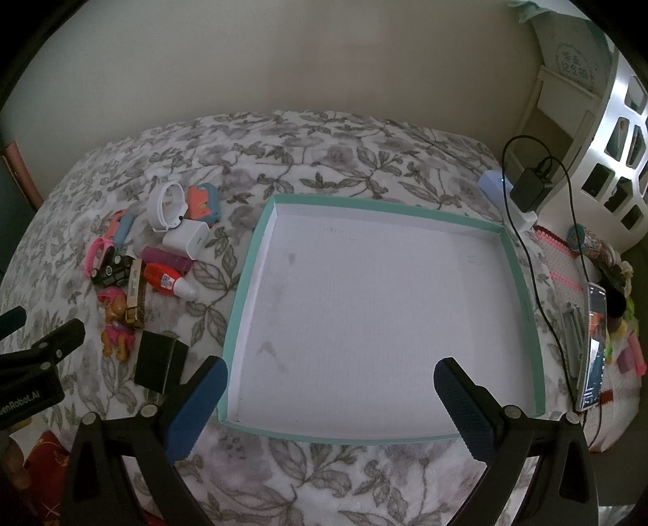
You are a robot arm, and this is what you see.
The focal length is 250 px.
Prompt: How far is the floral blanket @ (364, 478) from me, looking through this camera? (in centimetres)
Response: It's 15.7 cm away.

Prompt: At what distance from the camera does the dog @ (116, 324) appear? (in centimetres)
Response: About 18.4 cm from the camera.

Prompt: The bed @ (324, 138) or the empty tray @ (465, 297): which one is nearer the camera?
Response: The empty tray, by the look of it.

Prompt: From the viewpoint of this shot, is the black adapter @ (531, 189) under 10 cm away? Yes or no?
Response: no

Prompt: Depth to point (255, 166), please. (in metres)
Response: The depth is 0.320 m.

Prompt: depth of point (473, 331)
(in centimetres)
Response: About 22.0 cm from the camera.

